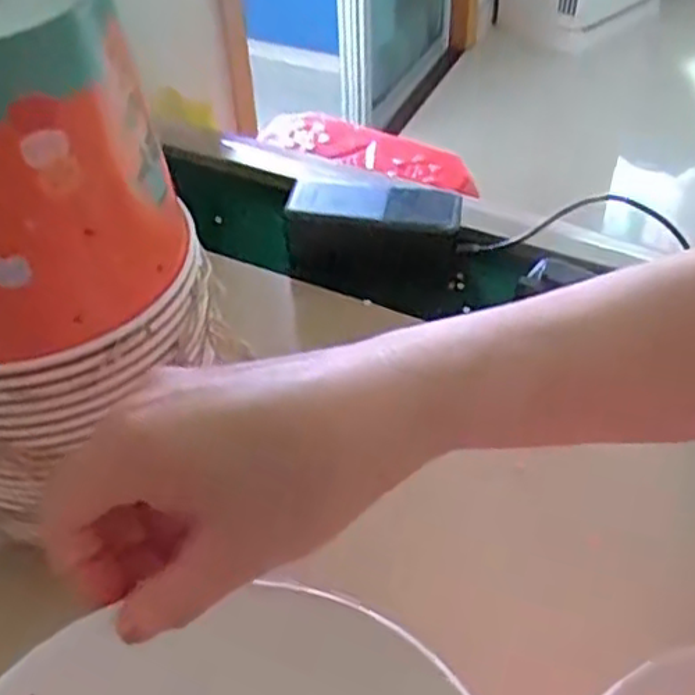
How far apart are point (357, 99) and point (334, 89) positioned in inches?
3.32

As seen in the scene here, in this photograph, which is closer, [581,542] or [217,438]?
[217,438]

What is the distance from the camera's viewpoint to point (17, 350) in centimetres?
35.9

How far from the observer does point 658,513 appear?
0.465 m

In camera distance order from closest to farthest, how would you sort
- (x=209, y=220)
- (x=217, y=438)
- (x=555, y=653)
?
(x=217, y=438), (x=555, y=653), (x=209, y=220)

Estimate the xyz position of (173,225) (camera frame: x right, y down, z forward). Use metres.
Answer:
(-0.083, -0.058, 0.394)

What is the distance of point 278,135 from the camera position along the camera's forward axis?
3.701 feet

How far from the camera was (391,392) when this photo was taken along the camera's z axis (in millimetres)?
234

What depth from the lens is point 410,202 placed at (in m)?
0.607

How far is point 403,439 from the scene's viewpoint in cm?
23.8

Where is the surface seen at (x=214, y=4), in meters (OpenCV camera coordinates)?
(-0.219, -0.566, 1.360)

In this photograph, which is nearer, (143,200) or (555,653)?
(143,200)

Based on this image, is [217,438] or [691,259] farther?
[691,259]

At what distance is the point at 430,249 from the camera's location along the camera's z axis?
1.964 ft

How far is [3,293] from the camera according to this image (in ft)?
1.113

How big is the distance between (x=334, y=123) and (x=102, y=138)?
0.782m

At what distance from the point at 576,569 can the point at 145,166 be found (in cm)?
31.2

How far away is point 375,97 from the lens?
2380 mm

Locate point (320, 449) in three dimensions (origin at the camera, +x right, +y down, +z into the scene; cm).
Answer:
(-0.8, 2.9, 23.5)

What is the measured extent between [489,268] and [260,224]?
0.204 metres

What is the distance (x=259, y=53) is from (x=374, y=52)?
385mm

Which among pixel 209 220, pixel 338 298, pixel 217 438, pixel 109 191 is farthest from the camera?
pixel 209 220
